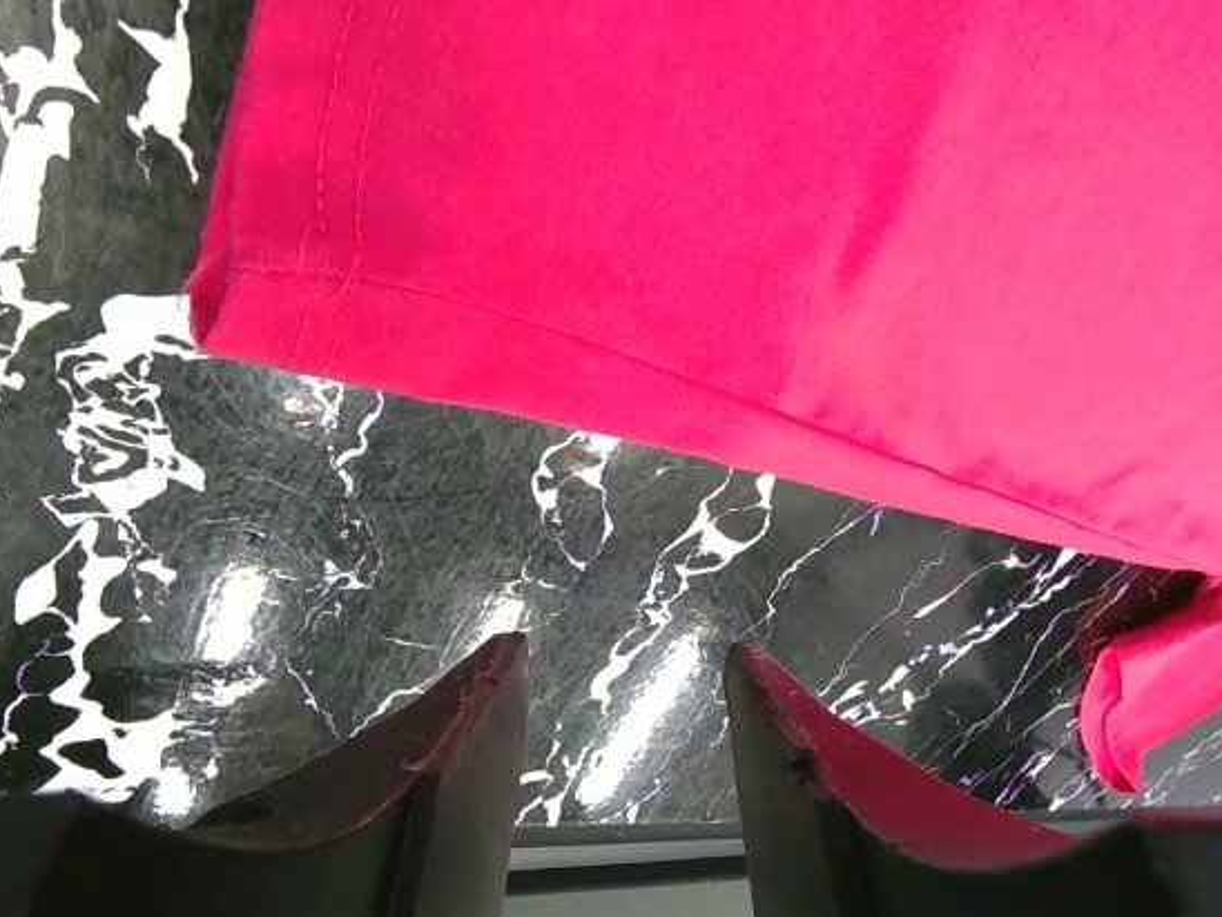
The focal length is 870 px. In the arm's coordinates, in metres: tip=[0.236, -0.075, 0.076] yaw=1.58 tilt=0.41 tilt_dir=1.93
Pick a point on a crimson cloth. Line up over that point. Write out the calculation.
Crimson cloth: at (980, 262)
Where the gripper would land: (517, 441)
Error right in the image ≈ 0.114 m
Error up in the image ≈ 0.028 m
Image right, in the arm's axes = (cos(yaw), sin(yaw)) = (cos(1.58), sin(1.58)) = (-0.009, 1.000)
Image up, in the arm's axes = (-sin(yaw), cos(yaw)) = (-1.000, -0.009)
Move = error right × image right + error up × image up = 0.114 × (-0.009, 1.000) + 0.028 × (-1.000, -0.009) = (-0.029, 0.114) m
Goal = tip + move = (0.236, -0.075) + (-0.029, 0.114) = (0.207, 0.039) m
Distance to move = √((-0.029)² + 0.114²) = 0.118 m
Already lined up (within 0.02 m)? 0.118 ≥ 0.02, so no
